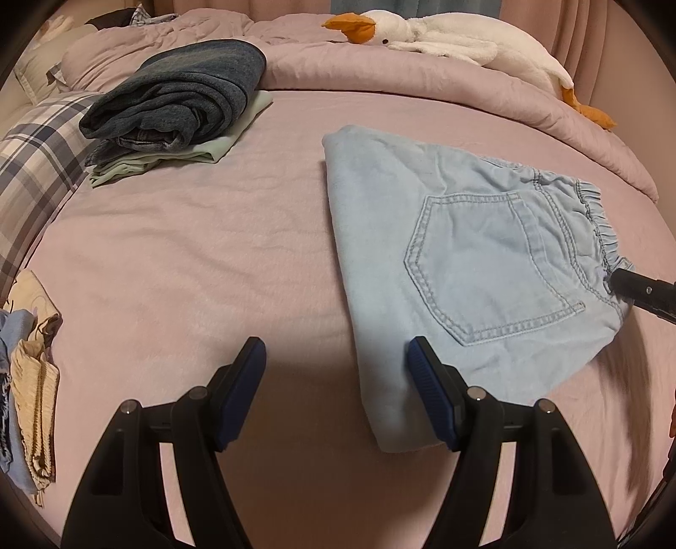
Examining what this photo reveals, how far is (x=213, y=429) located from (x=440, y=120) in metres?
0.39

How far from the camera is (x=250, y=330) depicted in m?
0.13

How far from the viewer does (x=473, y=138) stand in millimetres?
269

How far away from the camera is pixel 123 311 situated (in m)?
0.13

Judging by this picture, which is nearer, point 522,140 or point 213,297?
point 213,297

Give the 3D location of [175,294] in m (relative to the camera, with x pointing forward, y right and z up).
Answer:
(0.140, -0.104, -0.013)

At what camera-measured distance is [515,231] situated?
0.464 feet

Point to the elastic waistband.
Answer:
[598, 219]

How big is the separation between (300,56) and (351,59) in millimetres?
83

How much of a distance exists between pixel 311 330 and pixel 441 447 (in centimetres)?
9.2

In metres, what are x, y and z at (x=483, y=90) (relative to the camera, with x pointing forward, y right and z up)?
(0.310, 0.252, 0.321)

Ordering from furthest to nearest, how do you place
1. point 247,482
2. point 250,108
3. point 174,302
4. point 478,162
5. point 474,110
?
point 474,110, point 250,108, point 478,162, point 174,302, point 247,482

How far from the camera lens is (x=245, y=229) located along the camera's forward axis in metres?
0.17

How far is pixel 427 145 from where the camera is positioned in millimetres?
166

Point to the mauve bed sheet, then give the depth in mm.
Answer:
(190,262), 153 mm

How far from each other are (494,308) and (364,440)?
93 mm

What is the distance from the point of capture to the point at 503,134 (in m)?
0.29

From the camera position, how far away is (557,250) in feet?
0.43
